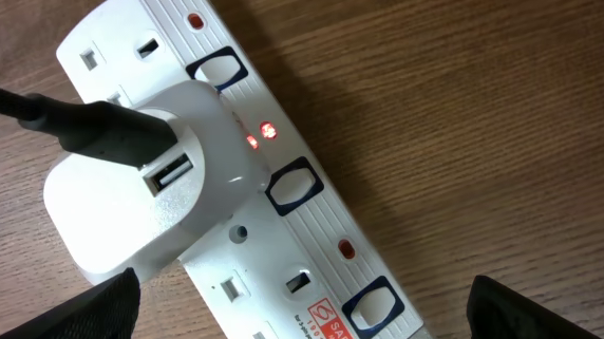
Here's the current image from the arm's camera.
Query: what is distance of the surface at (407,331) to the camera
[cm] Format: JSON
Result: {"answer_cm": 13}
Query: Find the distance between the small red light located at (268,132) and the camera. [cm] Format: JSON
Result: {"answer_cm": 13}
Query: depth of the surface at (547,323)
[cm] Format: JSON
Result: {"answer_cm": 7}
Query: Find the depth of the surface at (498,247). [cm] Format: JSON
Result: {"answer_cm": 14}
Query: I'd like the distance from the camera to the surface at (411,25). [cm] Format: JSON
Result: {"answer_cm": 15}
Query: If I'm looking through this camera, how far away is the surface at (499,248), in cm? Format: JSON
Result: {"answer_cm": 14}
Query: Find the depth of the surface at (557,174). [cm] Format: JSON
Result: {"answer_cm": 14}
